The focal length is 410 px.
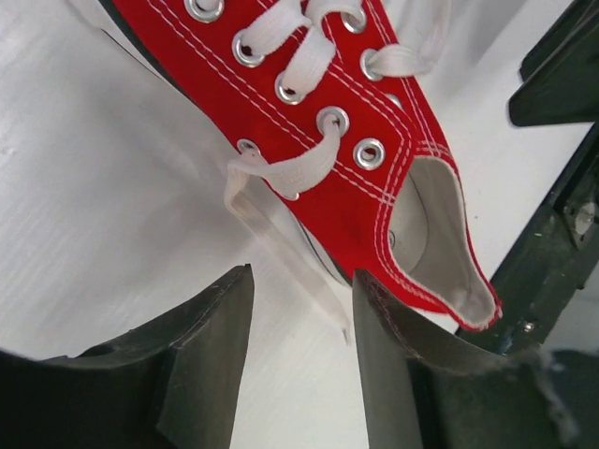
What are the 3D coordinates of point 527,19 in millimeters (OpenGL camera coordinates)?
(143, 129, -248)

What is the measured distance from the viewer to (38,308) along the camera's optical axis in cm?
14.8

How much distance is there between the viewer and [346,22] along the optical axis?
0.120 metres

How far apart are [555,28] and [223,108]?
0.174 m

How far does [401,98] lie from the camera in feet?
0.422

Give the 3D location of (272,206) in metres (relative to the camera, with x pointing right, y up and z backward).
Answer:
(-0.012, 0.008, -0.188)

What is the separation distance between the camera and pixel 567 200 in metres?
0.321

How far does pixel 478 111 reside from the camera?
246 millimetres

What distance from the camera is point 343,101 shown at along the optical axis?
12.5 cm

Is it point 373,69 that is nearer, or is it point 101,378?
point 101,378

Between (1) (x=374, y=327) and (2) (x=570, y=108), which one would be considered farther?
(2) (x=570, y=108)

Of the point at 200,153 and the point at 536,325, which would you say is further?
the point at 536,325

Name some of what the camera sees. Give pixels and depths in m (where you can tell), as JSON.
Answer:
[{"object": "sneaker", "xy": [335, 187], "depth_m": 0.139}, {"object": "loose lace", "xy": [284, 179]}]

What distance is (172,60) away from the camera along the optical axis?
117 mm

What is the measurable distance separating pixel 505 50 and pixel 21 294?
278mm

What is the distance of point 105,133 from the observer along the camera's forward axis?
14.5 cm

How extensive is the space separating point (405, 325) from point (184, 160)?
111mm

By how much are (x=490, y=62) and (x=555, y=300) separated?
0.243 metres
